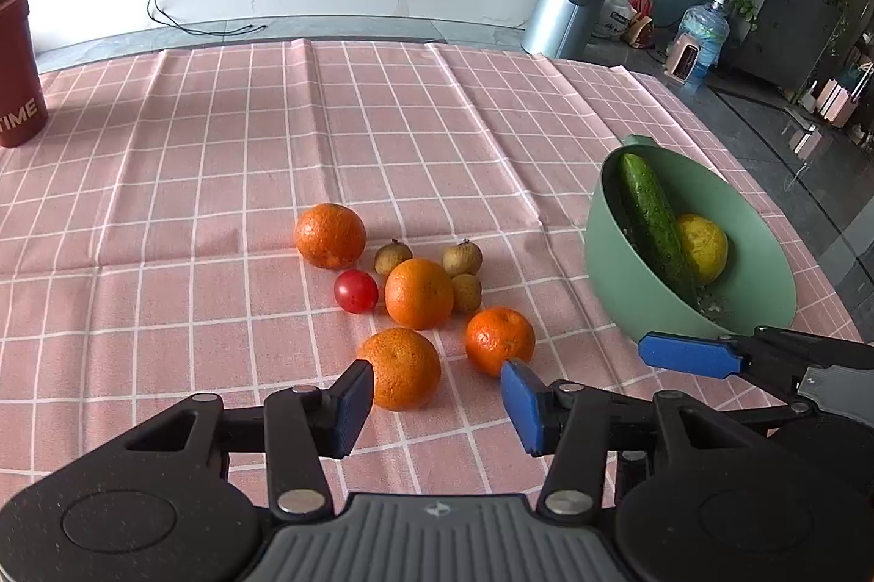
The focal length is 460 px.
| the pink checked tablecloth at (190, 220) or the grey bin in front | the pink checked tablecloth |
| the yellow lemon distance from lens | 33.3 cm |
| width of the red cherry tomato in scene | 2.9 cm |
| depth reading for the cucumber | 32.6 cm |
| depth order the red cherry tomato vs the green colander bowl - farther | the green colander bowl |
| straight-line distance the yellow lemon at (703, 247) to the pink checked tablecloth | 40.8 cm |
